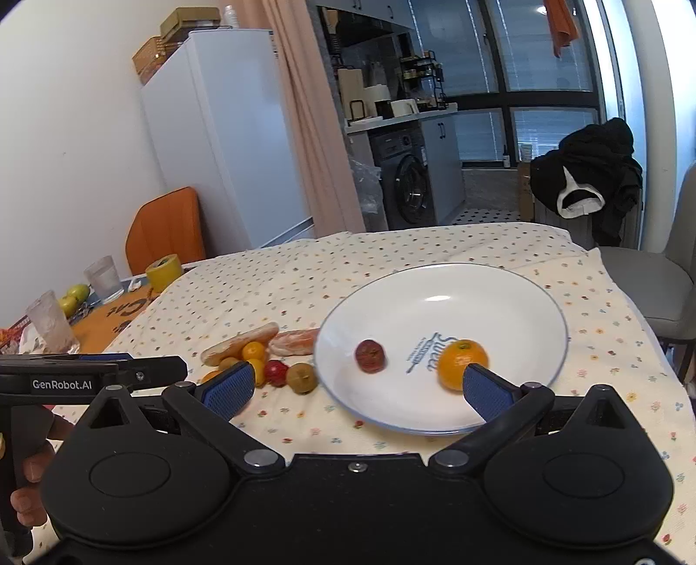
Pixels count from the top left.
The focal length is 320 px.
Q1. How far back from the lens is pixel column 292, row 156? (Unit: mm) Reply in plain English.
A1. The depth of pixel column 292, row 156 is 1199 millimeters.

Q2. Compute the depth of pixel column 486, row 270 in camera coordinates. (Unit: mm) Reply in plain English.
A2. Relative to the camera, pixel column 486, row 270 sits at a depth of 308 millimeters.

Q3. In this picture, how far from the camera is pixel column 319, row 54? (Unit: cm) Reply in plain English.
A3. Pixel column 319, row 54 appears at a camera distance of 110.1 centimeters.

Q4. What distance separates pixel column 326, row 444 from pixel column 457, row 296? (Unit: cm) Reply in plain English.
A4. The distance separating pixel column 326, row 444 and pixel column 457, row 296 is roughly 19.0 centimeters.

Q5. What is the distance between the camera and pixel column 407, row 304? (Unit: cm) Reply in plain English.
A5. The range from the camera to pixel column 407, row 304 is 32.6 centimeters.

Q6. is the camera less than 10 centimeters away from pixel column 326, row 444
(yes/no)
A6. no

